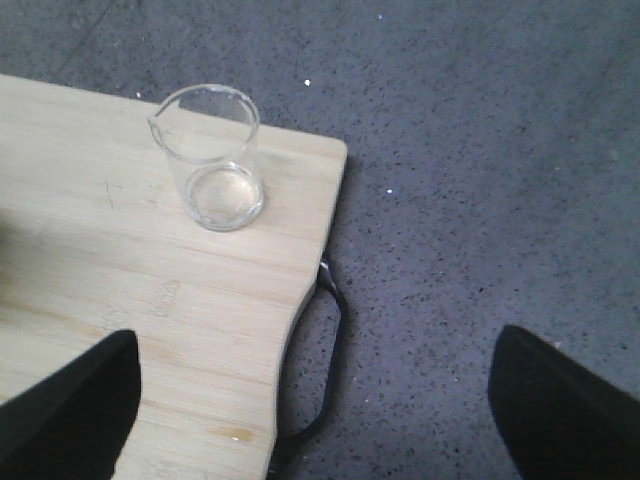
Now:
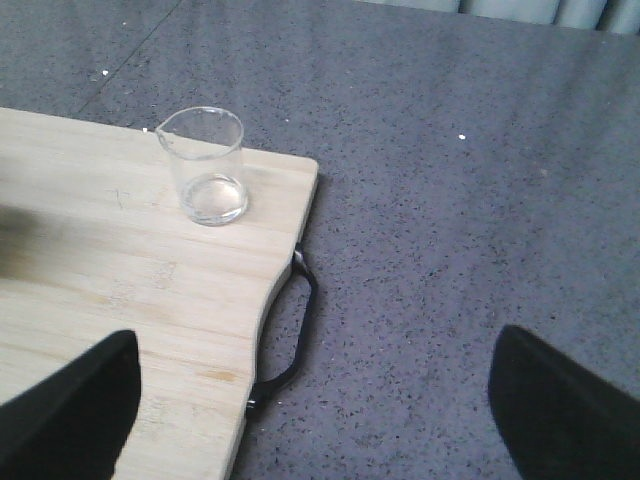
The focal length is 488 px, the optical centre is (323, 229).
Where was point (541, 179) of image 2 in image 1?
[611, 163]
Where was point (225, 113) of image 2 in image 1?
[234, 93]
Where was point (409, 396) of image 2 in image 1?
[456, 450]
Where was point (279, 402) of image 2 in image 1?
[304, 457]
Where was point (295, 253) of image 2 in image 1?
[321, 266]
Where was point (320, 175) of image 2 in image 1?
[348, 159]
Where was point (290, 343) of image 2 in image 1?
[316, 380]
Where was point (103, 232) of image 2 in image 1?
[92, 238]
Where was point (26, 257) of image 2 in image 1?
[1, 272]
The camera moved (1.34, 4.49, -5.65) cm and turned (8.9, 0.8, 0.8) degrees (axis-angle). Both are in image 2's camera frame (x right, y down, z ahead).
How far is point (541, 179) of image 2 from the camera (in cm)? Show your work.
In image 1: (611, 163)
Lens distortion: small
Corrected for the turn = (611, 163) rotated by (-8.9, -0.8, -0.8) degrees = (599, 236)
Disparity in x = 599 - 541 = 58 px
Pixels from centre = 599 - 323 = 276 px
Depth = (focal length · move right - pixels from centre · move ahead) / disparity = (488 · 1.34 - 276 · (-5.65)) / 58 = (653.92 - (-1559.4)) / 58 = 2213.32 / 58 = 38.2 cm
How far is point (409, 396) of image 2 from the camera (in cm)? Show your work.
In image 1: (456, 450)
Lens distortion: small
Corrected for the turn = (456, 450) rotated by (-8.9, -0.8, -0.8) degrees = (464, 546)
Disparity in y = 546 - 396 = 150 px
Pixels from centre = 546 - 229 = 317 px
Depth = (focal length · move down - pixels from centre · move ahead) / disparity = (488 · 4.49 - 317 · (-5.65)) / 150 = (2191.12 - (-1791.05)) / 150 = 3982.17 / 150 = 26.5 cm
